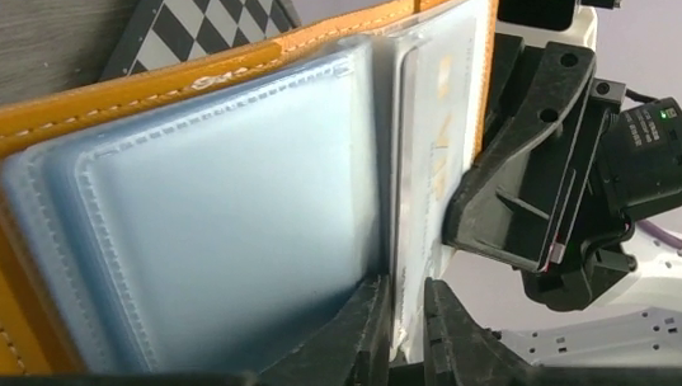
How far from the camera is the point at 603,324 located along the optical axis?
51.4 cm

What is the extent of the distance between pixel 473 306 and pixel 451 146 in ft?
2.543

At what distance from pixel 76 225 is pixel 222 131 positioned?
1.00 inches

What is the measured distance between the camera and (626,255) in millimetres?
361

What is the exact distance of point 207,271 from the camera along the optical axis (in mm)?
99

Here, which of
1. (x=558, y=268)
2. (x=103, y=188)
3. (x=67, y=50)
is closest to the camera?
(x=103, y=188)

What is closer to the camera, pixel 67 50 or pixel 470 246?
pixel 470 246

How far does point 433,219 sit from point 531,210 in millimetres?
78

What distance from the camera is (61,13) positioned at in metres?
0.369

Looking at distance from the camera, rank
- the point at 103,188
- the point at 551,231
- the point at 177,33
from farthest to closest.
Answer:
the point at 177,33 → the point at 551,231 → the point at 103,188

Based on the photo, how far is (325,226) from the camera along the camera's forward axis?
0.115m

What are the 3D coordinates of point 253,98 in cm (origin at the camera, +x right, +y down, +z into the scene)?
(-1.4, -1.6, 9.5)

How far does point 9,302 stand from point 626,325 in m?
0.539

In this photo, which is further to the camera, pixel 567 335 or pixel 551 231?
pixel 567 335

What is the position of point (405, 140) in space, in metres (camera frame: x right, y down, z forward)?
(0.015, -0.012, 0.124)

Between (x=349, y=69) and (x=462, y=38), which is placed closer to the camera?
(x=349, y=69)

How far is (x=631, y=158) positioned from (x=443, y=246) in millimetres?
173

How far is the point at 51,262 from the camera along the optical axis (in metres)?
0.084

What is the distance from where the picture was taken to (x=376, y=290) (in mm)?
125

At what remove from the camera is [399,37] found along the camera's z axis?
11.5 cm

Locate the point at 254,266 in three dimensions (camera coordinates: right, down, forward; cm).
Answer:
(-1.6, 1.4, 10.6)

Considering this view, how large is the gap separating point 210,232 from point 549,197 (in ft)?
0.576

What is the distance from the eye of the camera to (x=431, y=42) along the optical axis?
128 millimetres
